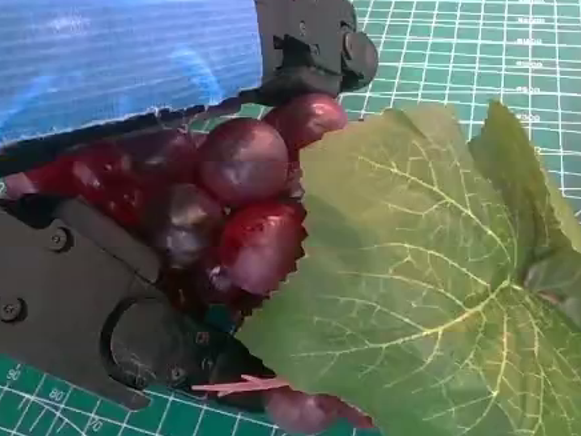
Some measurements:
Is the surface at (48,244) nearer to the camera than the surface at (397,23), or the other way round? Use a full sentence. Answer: Looking at the surface at (397,23) and the surface at (48,244), the camera sits closer to the surface at (48,244).
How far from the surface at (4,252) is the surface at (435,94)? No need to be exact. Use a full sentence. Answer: The direct distance between the surface at (435,94) and the surface at (4,252) works out to 19 cm.
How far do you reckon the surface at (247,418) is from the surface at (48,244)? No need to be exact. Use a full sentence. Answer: From the surface at (247,418) to the surface at (48,244) it is 9 cm.
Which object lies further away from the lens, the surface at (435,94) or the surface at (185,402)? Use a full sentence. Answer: Measured from the camera, the farther of the surface at (435,94) and the surface at (185,402) is the surface at (435,94).
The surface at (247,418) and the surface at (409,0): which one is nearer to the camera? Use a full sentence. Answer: Between the surface at (247,418) and the surface at (409,0), the one that comes first in depth is the surface at (247,418).
